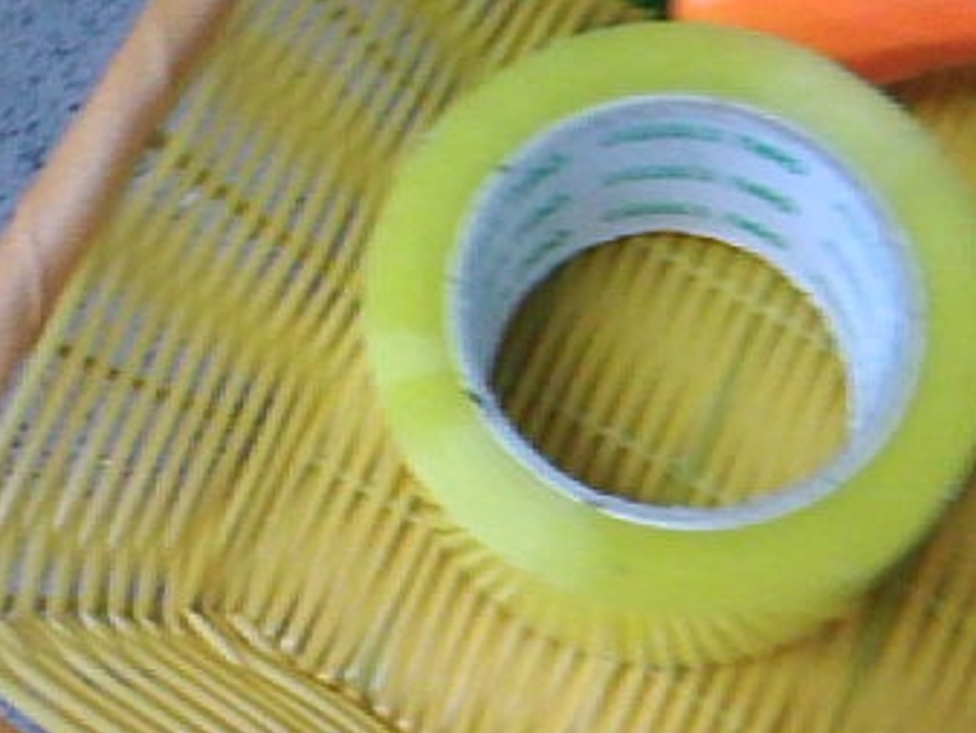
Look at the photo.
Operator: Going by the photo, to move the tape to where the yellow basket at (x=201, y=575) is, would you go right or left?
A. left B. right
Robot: A.
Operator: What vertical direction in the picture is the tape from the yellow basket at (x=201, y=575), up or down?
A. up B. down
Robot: A.
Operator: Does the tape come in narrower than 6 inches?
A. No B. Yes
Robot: B.
